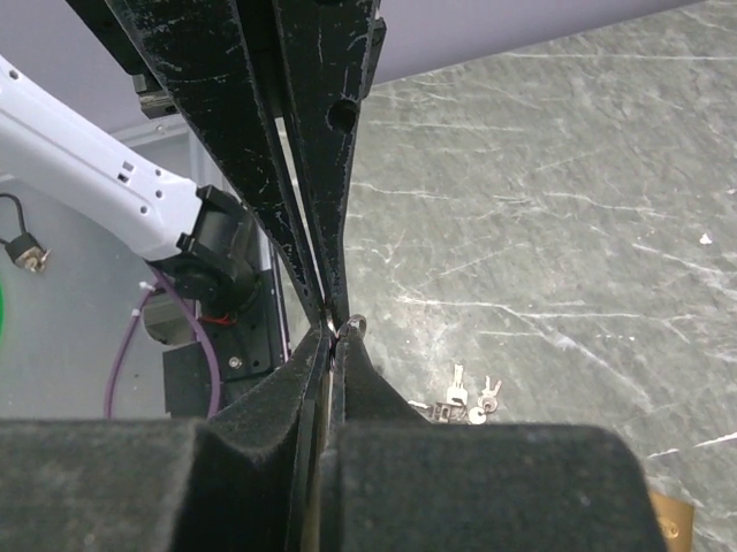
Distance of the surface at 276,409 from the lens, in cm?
Roughly 8.2 cm
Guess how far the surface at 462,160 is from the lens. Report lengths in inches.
Roughly 23.2 in
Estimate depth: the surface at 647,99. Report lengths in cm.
Roughly 59.5 cm
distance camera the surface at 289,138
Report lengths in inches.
Roughly 4.9 in
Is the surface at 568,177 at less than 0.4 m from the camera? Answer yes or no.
No
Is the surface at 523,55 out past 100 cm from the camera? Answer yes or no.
No
